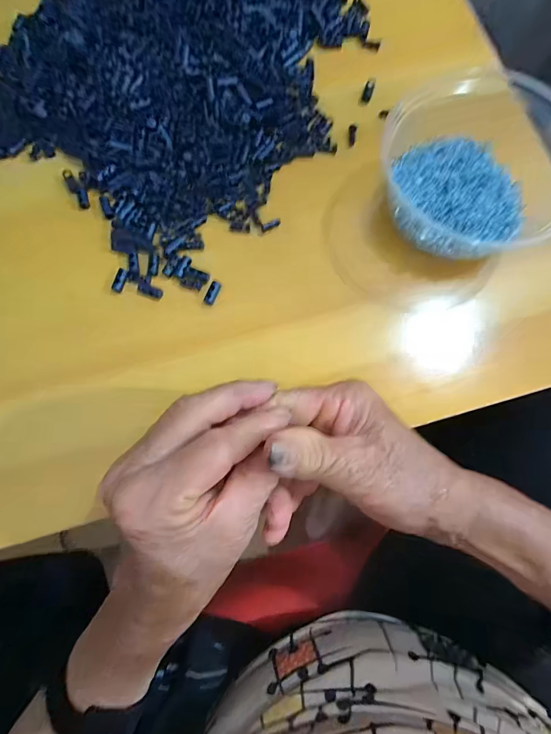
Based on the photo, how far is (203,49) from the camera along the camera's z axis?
30.5cm

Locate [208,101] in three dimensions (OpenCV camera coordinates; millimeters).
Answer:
(-56, -223, 300)

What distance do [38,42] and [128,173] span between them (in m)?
0.151

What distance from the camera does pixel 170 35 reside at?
0.308 m

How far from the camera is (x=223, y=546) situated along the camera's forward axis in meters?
0.170

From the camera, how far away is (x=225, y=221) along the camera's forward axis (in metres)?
0.288

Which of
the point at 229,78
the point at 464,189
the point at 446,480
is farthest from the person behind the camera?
the point at 229,78

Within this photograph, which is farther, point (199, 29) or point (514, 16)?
point (514, 16)

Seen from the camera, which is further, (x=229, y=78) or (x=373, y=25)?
(x=373, y=25)

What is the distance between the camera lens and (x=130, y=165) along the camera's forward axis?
288 mm

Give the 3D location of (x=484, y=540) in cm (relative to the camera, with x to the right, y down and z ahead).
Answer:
(11.1, 9.2, 19.0)

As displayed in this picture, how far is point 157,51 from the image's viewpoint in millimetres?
305

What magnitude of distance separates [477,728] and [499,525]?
14.4 cm

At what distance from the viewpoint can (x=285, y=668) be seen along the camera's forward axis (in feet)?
0.863

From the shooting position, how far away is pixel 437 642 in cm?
27.6

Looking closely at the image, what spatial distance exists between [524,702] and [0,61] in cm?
66.6

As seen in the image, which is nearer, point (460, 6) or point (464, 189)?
point (464, 189)

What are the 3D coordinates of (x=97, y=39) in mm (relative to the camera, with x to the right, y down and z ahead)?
(-151, -279, 304)

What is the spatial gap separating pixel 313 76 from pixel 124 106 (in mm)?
166

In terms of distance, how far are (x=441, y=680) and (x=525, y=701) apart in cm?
7.7

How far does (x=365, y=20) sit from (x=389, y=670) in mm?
540

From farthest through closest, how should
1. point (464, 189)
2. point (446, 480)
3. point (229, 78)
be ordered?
point (229, 78), point (464, 189), point (446, 480)

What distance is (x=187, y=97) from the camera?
11.84 inches
